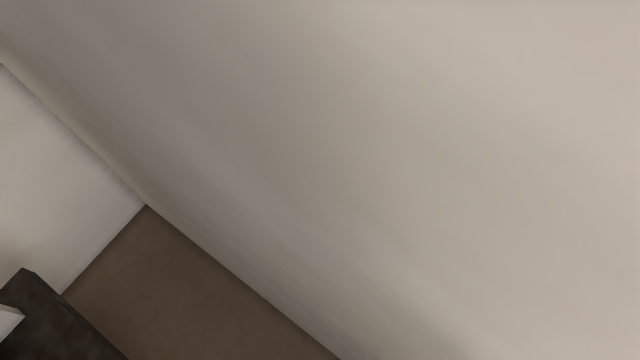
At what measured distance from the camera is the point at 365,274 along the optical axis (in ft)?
1.426

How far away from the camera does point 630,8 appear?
0.318 feet

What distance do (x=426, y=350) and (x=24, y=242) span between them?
1494mm

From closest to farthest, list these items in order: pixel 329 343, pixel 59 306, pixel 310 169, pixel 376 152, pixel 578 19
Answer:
pixel 578 19 → pixel 376 152 → pixel 310 169 → pixel 59 306 → pixel 329 343

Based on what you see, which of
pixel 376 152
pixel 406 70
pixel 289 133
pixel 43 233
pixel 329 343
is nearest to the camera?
pixel 406 70

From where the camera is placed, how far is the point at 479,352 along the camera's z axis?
0.390m

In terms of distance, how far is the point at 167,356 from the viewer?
183.9cm

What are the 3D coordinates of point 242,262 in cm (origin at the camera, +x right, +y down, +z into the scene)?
(-18.3, 19.4, 121.5)

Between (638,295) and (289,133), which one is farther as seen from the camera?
(289,133)

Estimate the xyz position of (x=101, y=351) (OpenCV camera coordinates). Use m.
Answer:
(-0.490, 0.385, 1.157)

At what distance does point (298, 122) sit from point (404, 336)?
1.217ft

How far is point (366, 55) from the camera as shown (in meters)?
0.168

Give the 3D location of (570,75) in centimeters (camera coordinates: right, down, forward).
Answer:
(5.8, -2.4, 11.9)

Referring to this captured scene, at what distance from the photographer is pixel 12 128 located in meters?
1.329

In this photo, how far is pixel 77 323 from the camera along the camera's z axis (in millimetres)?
1184

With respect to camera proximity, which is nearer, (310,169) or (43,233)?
(310,169)

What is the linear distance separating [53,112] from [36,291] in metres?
0.468

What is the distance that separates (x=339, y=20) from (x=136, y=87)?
32.2 centimetres

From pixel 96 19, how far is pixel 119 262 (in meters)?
1.796

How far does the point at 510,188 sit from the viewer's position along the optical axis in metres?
0.175

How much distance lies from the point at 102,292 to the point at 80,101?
4.455ft

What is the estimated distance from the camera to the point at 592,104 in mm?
122

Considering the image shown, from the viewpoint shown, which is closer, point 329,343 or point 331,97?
point 331,97
